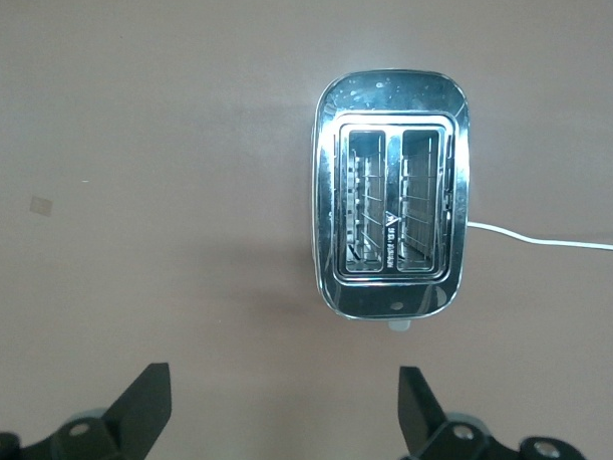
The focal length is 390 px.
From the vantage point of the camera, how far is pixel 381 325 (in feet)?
1.941

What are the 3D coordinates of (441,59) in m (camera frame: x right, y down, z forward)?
(0.189, -0.237, 0.536)

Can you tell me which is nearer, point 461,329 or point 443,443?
point 443,443

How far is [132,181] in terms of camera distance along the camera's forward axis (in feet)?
1.825

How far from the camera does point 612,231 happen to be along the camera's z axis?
0.571 metres

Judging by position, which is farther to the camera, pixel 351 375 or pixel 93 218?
pixel 351 375

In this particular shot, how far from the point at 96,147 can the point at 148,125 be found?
0.081m

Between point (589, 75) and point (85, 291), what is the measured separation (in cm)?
79.3

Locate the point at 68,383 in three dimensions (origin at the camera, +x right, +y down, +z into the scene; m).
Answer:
(-0.367, 0.236, 0.599)

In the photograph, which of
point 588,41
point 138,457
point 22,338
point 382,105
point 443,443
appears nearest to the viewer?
point 443,443

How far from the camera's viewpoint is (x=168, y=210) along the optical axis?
0.563 m

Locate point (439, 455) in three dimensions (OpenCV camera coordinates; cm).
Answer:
(3.3, 5.6, 9.5)

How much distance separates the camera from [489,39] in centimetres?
53.3

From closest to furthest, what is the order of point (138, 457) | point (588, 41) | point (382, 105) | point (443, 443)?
point (443, 443) < point (138, 457) < point (382, 105) < point (588, 41)

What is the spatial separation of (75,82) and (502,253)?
2.158 ft

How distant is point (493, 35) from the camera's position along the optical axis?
0.532 meters

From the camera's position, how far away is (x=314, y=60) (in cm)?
53.5

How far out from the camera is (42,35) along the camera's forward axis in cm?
52.8

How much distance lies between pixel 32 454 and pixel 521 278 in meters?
0.624

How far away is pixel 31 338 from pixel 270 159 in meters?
0.452

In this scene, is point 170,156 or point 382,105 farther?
point 170,156

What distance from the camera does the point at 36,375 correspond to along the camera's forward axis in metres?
0.596

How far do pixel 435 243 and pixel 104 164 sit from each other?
46.0cm
